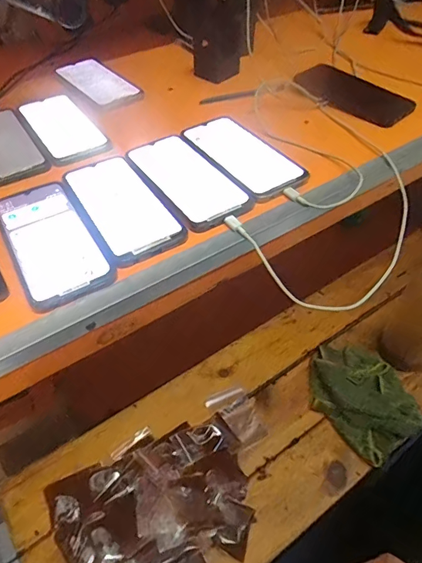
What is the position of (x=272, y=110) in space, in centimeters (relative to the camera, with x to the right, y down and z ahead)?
(9.1, -25.8, 61.9)

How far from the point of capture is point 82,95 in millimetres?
609

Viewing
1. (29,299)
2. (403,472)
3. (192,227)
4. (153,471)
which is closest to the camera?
(29,299)

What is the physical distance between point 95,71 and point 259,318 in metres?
0.53

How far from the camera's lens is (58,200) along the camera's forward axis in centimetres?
44.3

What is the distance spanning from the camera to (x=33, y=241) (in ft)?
1.33

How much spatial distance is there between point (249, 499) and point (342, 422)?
18.4 cm

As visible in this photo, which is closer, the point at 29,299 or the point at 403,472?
the point at 29,299

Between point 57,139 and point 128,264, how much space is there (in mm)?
250

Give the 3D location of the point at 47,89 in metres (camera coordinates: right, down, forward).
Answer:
(-0.250, -0.294, 0.617)

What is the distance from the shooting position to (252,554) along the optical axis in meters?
0.58

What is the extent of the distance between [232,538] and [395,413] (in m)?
0.30

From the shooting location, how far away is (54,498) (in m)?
0.61

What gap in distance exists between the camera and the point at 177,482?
1.982ft

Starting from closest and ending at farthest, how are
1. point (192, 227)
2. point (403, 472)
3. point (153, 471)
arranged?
point (192, 227) → point (153, 471) → point (403, 472)

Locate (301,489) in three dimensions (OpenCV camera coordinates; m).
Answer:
(0.130, 0.297, 0.635)

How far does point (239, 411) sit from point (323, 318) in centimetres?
26.2

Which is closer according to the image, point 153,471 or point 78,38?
point 153,471

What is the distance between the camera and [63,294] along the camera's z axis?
365mm

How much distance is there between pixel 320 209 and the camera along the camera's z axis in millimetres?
450

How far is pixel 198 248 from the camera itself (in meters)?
0.41

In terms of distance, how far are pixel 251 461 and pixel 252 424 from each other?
0.06 m
